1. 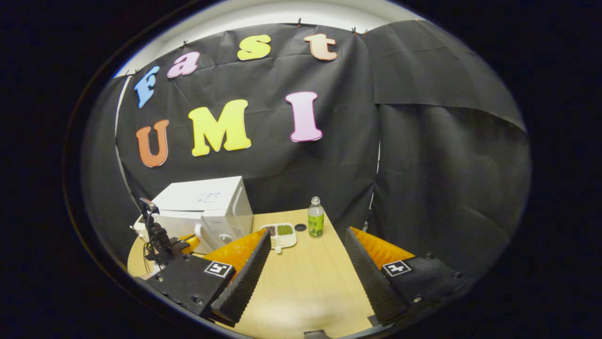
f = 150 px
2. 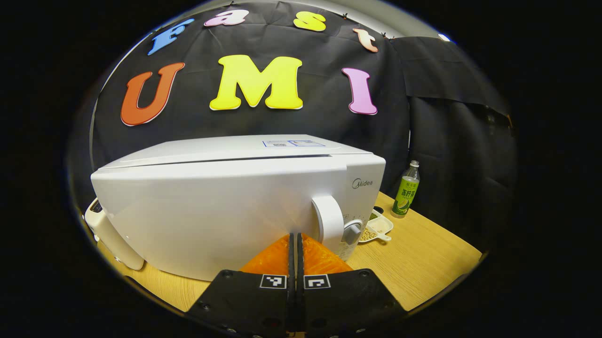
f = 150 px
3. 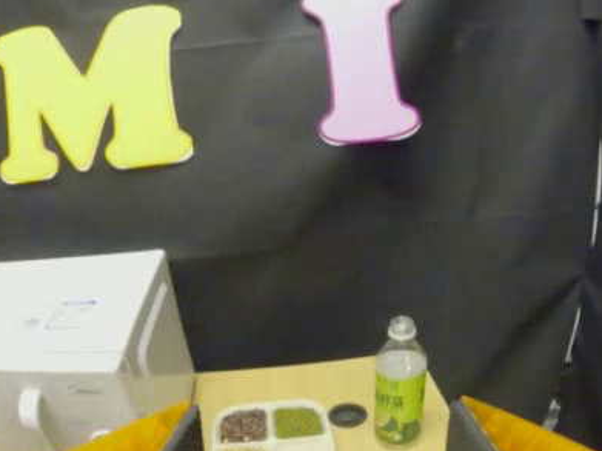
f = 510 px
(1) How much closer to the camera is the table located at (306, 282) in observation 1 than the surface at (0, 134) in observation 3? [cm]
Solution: 39.5
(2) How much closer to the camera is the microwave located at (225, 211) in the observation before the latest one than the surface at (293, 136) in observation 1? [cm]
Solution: 66.4
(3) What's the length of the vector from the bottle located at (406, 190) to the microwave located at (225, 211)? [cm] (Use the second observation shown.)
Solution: 44.8
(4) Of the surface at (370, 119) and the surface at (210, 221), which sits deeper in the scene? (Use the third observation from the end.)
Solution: surface at (370, 119)
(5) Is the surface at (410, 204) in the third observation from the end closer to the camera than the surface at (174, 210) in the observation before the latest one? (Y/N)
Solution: N
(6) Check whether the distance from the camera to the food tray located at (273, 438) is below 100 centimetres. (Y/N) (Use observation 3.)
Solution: Y
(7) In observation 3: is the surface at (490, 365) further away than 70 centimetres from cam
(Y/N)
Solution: Y
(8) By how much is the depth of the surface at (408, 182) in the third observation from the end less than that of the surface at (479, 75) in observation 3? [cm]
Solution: 14.3
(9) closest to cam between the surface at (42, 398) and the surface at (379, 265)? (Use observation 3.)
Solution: surface at (42, 398)
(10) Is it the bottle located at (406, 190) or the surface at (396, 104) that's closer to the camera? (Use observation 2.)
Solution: bottle located at (406, 190)
